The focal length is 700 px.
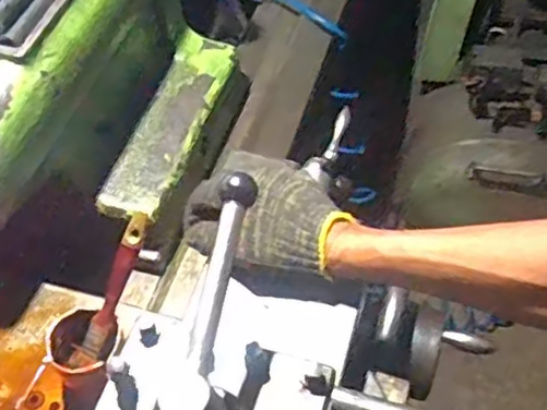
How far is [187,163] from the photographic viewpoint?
0.80 m

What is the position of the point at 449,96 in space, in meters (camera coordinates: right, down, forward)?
(0.358, -0.222, 1.439)

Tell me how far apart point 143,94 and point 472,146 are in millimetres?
700

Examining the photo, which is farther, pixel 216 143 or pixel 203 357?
pixel 216 143

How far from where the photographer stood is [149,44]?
2.818 ft

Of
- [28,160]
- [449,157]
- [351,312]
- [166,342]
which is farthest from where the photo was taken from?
[449,157]

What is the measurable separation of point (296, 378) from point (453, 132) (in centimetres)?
111.5

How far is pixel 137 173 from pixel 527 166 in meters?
0.78

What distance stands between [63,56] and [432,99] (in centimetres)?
96.8

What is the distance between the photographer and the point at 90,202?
2.435ft

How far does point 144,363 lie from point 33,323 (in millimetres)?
247

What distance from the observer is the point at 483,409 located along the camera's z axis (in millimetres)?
1437

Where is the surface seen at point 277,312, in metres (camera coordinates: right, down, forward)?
(0.004, 0.090, 0.587)

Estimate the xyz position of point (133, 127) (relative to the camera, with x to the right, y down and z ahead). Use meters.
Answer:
(-0.164, -0.092, 0.819)

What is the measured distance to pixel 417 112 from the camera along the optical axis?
4.808ft

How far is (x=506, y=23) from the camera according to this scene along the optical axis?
140.8 centimetres

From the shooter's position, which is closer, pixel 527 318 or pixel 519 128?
pixel 527 318

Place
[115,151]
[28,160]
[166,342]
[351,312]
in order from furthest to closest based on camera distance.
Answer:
[115,151] → [28,160] → [351,312] → [166,342]

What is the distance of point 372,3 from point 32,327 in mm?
991

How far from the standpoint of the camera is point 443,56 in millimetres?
1407

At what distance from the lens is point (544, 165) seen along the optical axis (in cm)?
125.7

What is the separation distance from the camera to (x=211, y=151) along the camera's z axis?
0.84 metres

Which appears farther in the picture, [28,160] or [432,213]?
[432,213]
